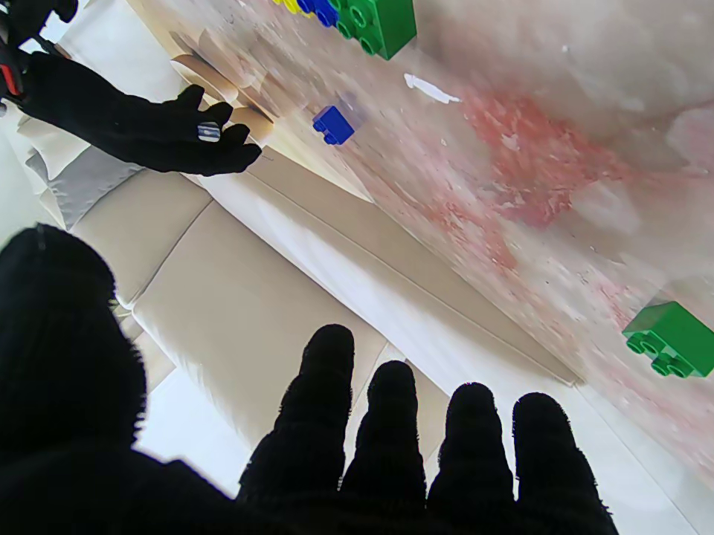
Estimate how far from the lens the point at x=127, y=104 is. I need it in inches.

11.3 in

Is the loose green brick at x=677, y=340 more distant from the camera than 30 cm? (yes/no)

no

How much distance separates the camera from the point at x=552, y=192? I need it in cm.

20.4 cm

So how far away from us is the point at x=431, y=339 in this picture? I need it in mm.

504 mm

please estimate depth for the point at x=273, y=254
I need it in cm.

59.7 cm

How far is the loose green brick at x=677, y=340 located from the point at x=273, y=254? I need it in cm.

49.4 cm

